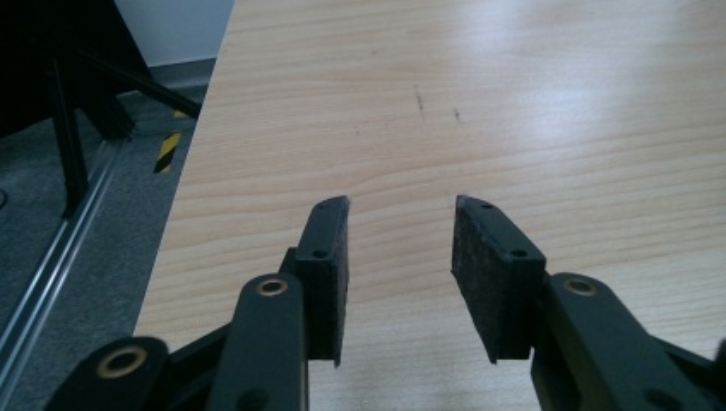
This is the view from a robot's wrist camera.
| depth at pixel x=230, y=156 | 22.8 cm |
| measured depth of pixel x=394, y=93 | 25.8 cm |
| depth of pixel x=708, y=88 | 23.4 cm |
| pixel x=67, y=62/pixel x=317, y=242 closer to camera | Pixel x=317, y=242 |
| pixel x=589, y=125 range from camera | 22.0 cm |
